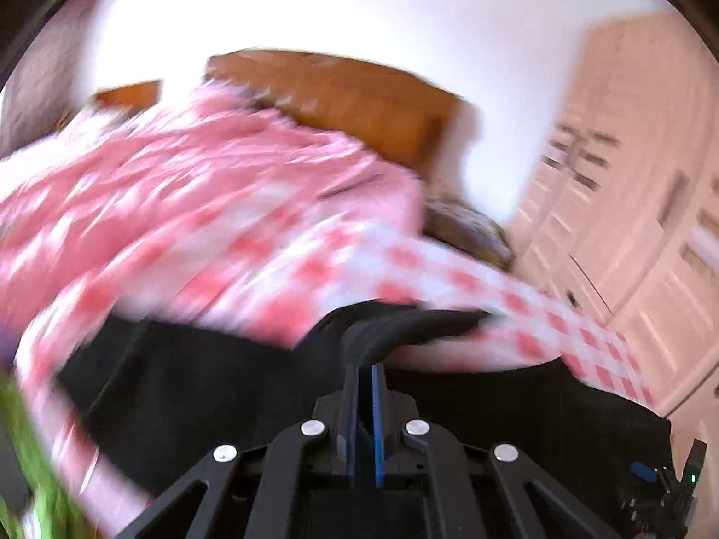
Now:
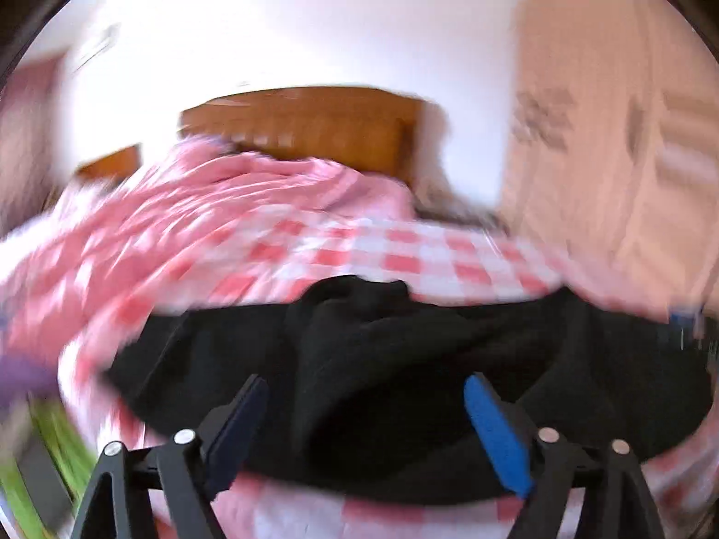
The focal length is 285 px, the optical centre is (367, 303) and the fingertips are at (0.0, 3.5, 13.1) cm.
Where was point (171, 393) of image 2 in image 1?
[126, 419]
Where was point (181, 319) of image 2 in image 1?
[139, 329]
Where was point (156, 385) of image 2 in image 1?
[109, 405]
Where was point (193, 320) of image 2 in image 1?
[149, 335]
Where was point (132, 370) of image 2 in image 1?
[84, 380]
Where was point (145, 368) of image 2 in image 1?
[99, 380]
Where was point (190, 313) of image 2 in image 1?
[149, 322]
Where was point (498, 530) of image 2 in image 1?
out of view
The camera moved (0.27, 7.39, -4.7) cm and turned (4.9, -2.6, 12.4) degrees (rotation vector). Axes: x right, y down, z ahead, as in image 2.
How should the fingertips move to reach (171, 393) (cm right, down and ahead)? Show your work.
Match in image 1: (126, 419)
Lens distortion: too large to triangulate
Depth: about 19.7 cm
Right of the camera: about -17.1 cm
Down from the camera: about 7.9 cm
From the fingertips = (right, down, depth) - fingertips = (-17.1, 7.9, 19.7) - (0.0, 3.5, 13.1) = (-17.1, 4.4, 6.6) cm
Is that point where the fingertips would close? no
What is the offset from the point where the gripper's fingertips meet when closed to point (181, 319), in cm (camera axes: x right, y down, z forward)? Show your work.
Match in image 1: (139, 329)
Lens distortion: too large to triangulate
Depth: about 26.9 cm
Right of the camera: about -20.7 cm
Down from the camera: about 1.8 cm
From the fingertips = (right, down, depth) - fingertips = (-20.7, 1.8, 26.9) - (0.0, 3.5, 13.1) = (-20.7, -1.7, 13.8) cm
Is that point where the fingertips would close? no
